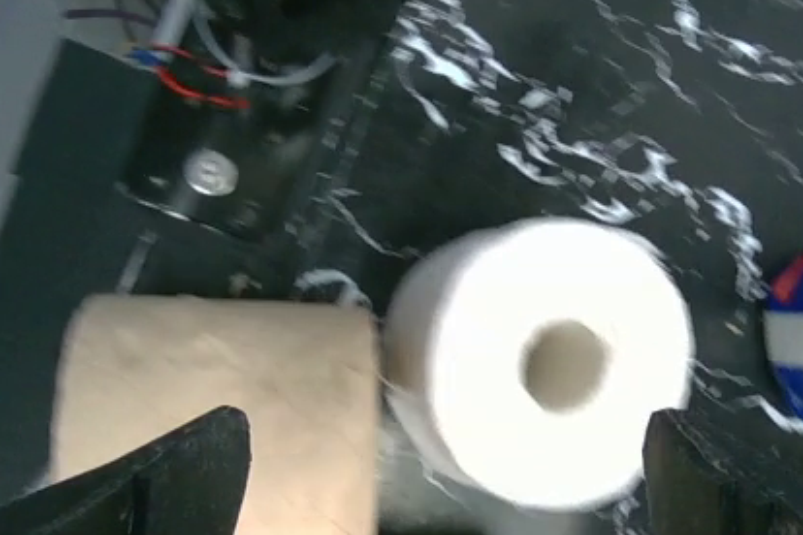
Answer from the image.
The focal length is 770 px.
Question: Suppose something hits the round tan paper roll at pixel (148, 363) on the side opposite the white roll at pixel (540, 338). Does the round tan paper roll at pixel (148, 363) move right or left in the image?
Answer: right

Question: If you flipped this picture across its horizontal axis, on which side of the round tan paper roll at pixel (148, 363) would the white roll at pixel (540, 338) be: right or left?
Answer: right

